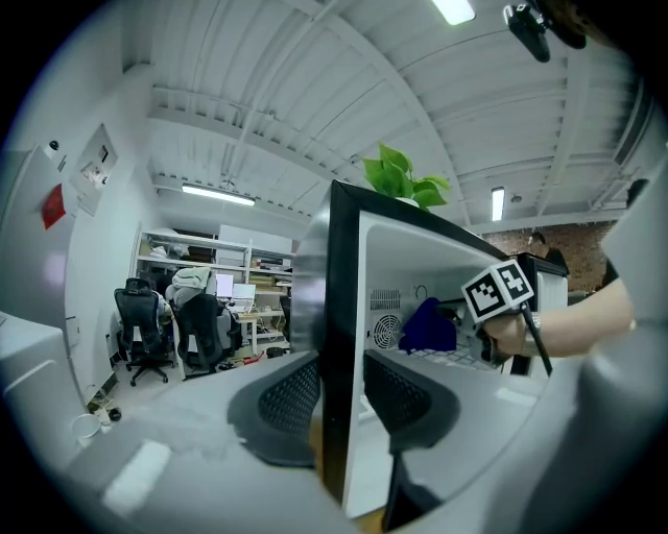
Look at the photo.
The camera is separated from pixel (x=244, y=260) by 10 feet.
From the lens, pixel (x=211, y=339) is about 4 feet away.
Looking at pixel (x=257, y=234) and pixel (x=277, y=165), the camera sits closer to pixel (x=277, y=165).
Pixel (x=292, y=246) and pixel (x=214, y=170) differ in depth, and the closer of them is pixel (x=214, y=170).
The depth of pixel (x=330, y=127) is 5 feet.
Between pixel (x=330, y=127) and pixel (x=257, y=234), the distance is 10 feet.
